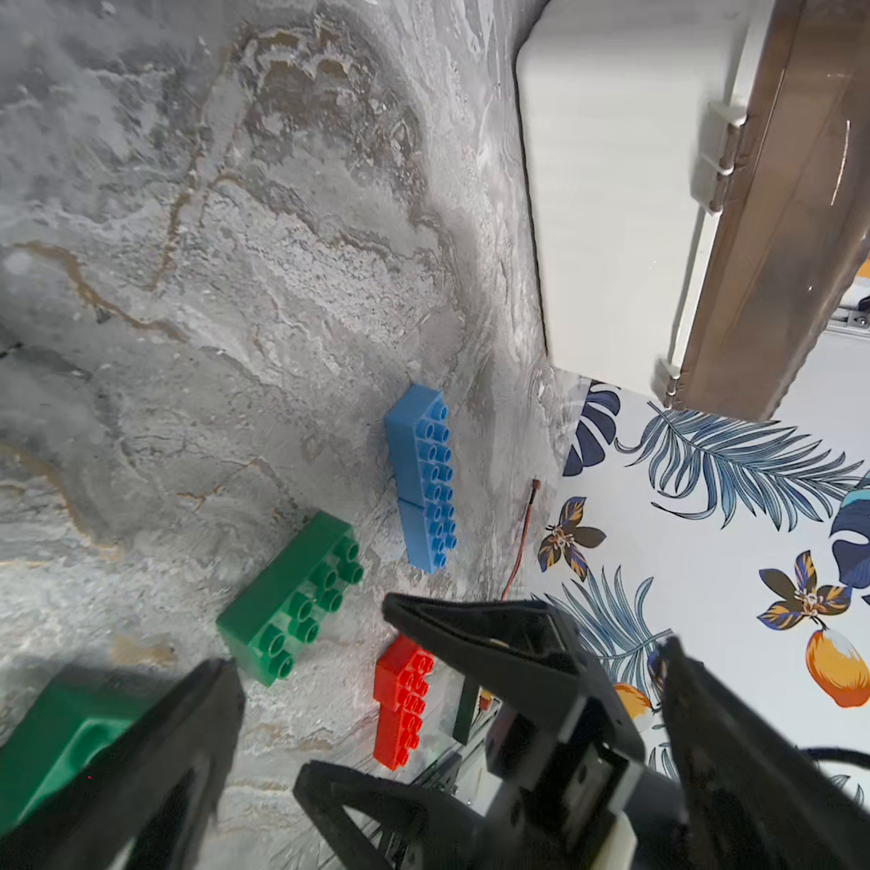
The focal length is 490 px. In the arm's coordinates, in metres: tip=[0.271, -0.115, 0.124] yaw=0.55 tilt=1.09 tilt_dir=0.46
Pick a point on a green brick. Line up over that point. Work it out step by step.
Green brick: at (73, 723)
Spot straight below the gripper: (95, 496)
Offset right in the image ≈ -0.032 m
Offset up in the image ≈ -0.048 m
Image right, in the arm's axes = (cos(yaw), sin(yaw)) = (cos(0.55), sin(0.55)) = (0.853, 0.523)
Image up, in the arm's axes = (-sin(yaw), cos(yaw)) = (-0.523, 0.853)
Move = offset right × image right + offset up × image up = -0.032 × (0.853, 0.523) + (-0.048) × (-0.523, 0.853) = (-0.002, -0.058) m
New position = tip + move = (0.271, -0.115) + (-0.002, -0.058) = (0.269, -0.173) m
Distance to move = √((-0.002)² + (-0.058)²) = 0.058 m
Lined up already (within 0.02 m)? 0.058 ≥ 0.02, so no
